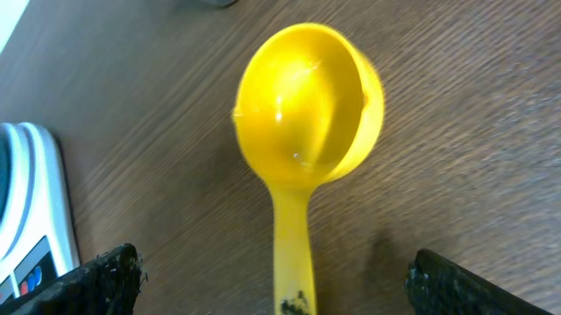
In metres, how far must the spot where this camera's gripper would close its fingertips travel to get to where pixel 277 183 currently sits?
0.04

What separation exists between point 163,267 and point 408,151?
165mm

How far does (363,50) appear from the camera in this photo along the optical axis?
13.8 centimetres

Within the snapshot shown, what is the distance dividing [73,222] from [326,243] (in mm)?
245

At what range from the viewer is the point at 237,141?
0.561 ft

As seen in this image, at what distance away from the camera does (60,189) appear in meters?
0.26

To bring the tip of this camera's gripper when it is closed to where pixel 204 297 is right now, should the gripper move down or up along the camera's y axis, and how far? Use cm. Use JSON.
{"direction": "down", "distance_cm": 4.7}

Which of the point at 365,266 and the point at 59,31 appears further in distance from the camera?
the point at 59,31

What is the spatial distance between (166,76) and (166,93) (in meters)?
0.01

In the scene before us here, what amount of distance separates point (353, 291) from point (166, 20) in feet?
0.78

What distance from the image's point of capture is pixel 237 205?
0.535ft

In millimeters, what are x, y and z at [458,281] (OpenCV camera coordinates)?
(46, 32, 72)

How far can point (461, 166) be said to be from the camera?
0.360 feet

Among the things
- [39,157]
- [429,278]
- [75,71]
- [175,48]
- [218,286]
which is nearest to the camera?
[429,278]

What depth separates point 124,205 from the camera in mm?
221

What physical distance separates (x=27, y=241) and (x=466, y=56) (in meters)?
0.35

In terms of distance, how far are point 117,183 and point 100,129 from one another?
6.3 cm

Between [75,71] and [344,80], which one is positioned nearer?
[344,80]

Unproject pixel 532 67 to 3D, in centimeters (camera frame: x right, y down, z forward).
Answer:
(9.3, -3.3, 10.3)

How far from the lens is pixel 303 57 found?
0.398ft

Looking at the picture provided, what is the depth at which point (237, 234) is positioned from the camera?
0.16m

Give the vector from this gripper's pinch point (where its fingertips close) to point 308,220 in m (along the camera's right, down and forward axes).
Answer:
(0.015, -0.004, 0.044)

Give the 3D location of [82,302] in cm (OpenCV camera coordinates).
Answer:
(-4.8, 3.6, 6.9)

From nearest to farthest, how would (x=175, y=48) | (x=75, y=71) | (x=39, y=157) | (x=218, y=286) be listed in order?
(x=218, y=286)
(x=175, y=48)
(x=39, y=157)
(x=75, y=71)

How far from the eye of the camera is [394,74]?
0.13 m

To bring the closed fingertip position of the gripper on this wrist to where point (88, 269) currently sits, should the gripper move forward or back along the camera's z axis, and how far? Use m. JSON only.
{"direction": "back", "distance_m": 0.022}

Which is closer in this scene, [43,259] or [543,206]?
[543,206]
